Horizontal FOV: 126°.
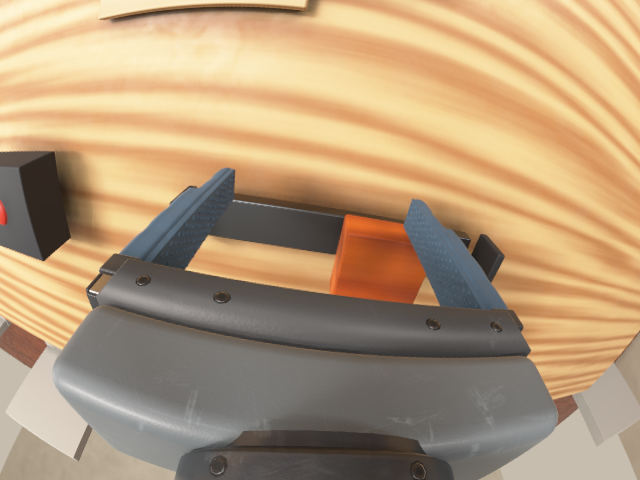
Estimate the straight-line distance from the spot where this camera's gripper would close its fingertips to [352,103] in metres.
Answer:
0.107

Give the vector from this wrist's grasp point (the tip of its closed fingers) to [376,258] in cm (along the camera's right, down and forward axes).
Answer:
(4.2, 4.5, 1.9)

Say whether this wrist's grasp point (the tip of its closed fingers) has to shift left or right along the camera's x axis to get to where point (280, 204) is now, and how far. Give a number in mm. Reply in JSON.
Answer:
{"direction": "left", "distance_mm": 40}

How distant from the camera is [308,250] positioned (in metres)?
0.294

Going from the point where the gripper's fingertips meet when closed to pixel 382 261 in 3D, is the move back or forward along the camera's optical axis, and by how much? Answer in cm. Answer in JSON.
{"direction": "forward", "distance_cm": 2.0}

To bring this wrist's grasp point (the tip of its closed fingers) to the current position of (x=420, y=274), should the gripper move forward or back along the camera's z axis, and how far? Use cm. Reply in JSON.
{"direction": "forward", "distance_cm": 2.6}

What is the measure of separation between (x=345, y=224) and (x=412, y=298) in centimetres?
9.0

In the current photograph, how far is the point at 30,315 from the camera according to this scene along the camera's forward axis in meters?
0.438

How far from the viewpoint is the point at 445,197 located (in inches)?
11.41

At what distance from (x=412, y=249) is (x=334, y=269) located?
7.3 centimetres

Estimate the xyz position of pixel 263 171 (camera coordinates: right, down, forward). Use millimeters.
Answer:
(-56, -68, 280)

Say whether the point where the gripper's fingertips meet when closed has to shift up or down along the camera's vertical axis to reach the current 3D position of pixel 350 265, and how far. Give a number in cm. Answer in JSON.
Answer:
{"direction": "down", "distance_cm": 5.1}

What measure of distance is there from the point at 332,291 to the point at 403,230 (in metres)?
0.080

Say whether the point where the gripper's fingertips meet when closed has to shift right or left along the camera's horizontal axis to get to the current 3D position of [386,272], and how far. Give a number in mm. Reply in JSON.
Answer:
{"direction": "right", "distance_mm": 52}

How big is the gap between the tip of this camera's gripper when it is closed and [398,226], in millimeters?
76

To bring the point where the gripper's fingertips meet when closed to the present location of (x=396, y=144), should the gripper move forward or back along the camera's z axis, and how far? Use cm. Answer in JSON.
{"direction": "forward", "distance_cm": 5.8}

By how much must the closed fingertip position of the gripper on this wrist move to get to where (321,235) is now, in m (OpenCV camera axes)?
(0.000, 0.026, 0.079)

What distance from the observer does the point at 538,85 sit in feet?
0.717

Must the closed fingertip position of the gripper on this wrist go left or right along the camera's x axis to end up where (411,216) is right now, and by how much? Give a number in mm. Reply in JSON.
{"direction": "right", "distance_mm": 63}

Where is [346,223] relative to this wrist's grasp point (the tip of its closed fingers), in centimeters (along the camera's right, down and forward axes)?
(1.9, 1.7, 2.4)
